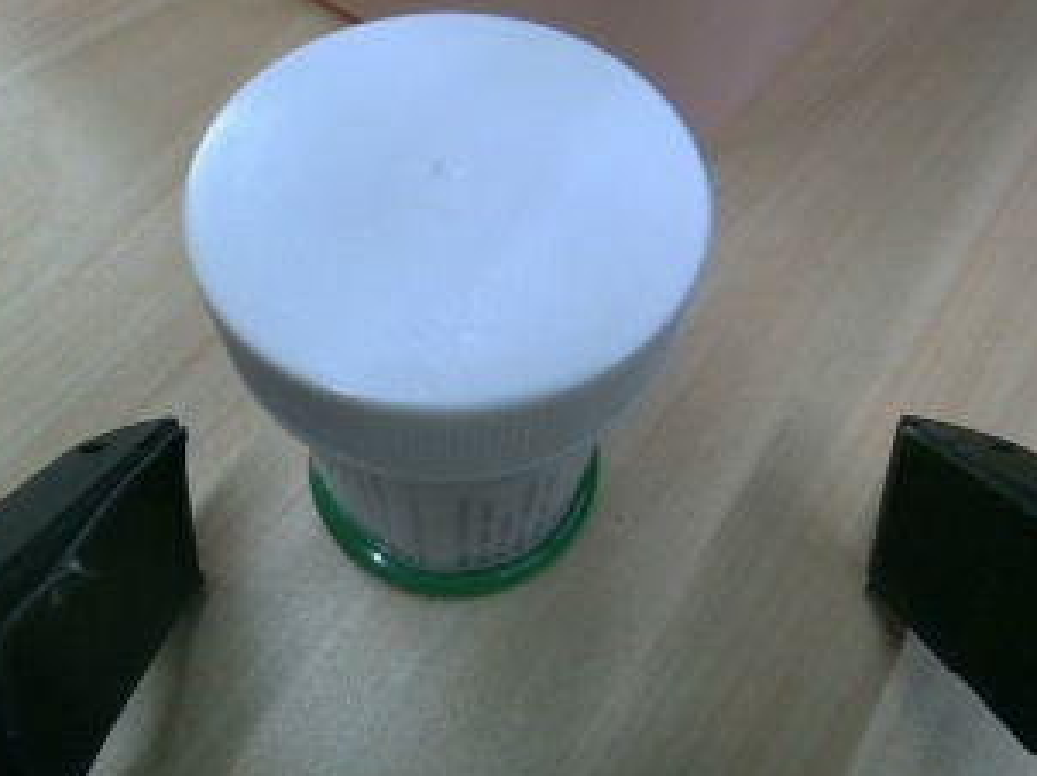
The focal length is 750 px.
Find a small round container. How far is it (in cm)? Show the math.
Position in the image: (448, 187)
Edges: (258, 399), (694, 151)
Apparent size = sqrt((694 - 258)^2 + (399 - 151)^2) = 502 px
Real size ≈ 3.8 cm
Depth = focal length * real size / apparent size = 750 * 3.8 / 502 = 5.7 cm
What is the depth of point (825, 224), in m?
0.126
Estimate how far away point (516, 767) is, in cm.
8.8
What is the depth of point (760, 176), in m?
0.131
